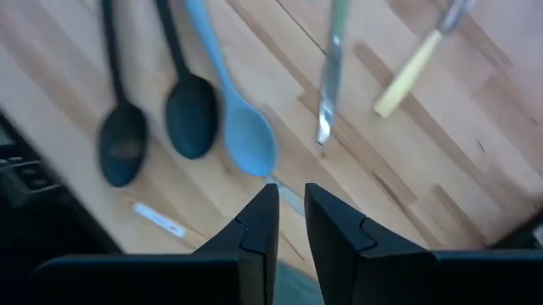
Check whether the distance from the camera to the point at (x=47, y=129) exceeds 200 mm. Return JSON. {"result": true}
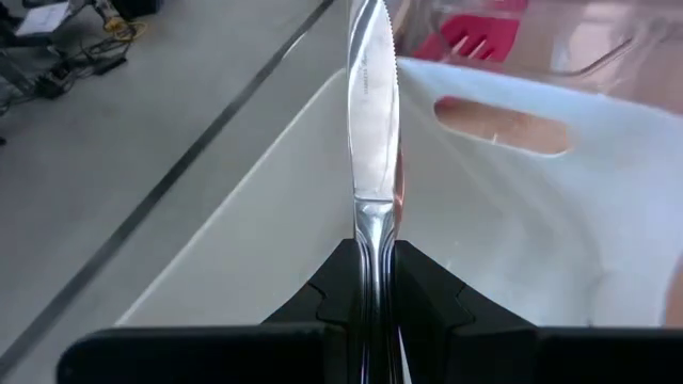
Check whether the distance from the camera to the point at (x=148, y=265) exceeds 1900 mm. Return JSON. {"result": false}
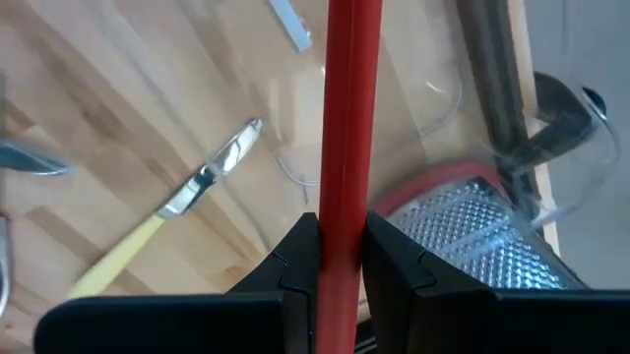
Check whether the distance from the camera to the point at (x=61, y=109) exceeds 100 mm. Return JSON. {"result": true}
